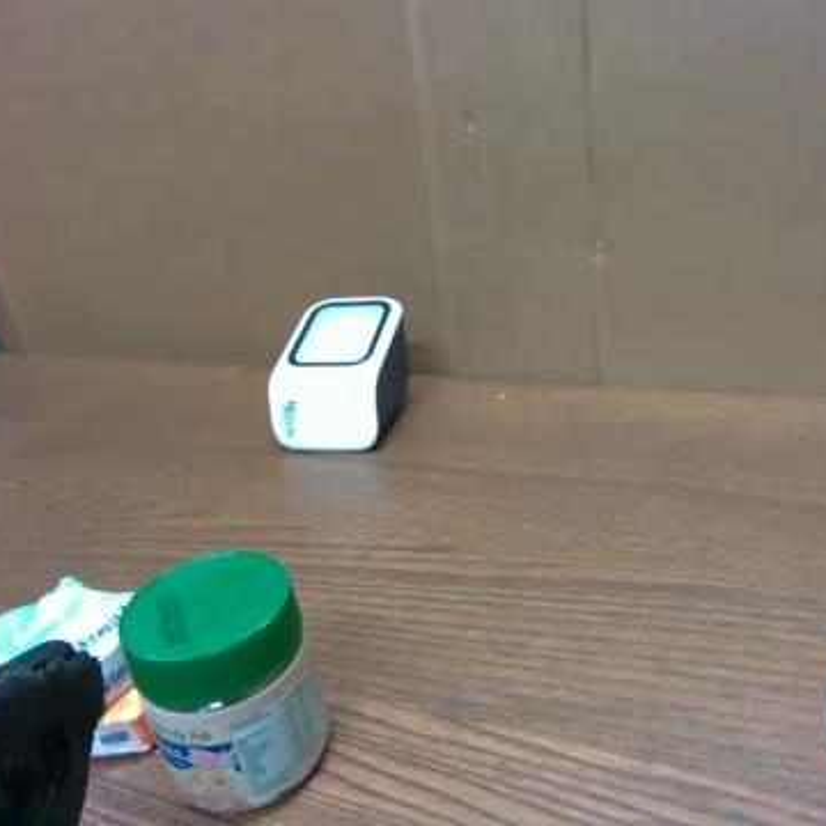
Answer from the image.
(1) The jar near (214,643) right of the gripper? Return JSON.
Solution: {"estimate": false}
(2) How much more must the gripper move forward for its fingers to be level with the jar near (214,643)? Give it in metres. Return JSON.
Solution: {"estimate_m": 0.133}
